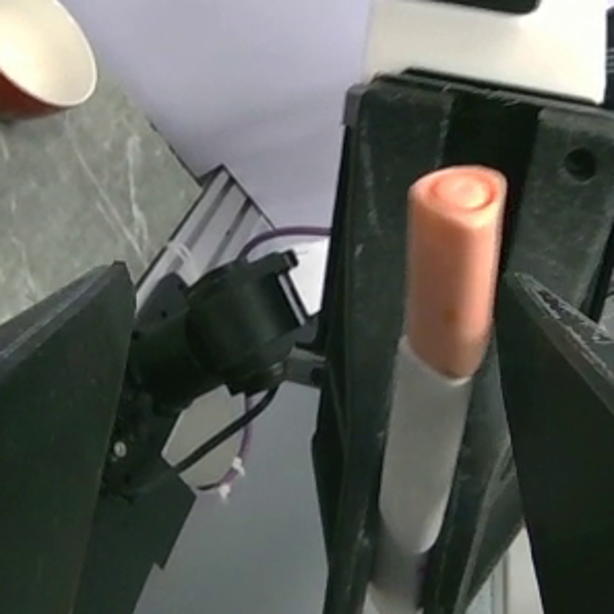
* **estimated width of the pink cap at pixel column 457, row 205:** 0.5 inches
* **distance from camera to the pink cap at pixel column 457, row 205:** 4.2 inches
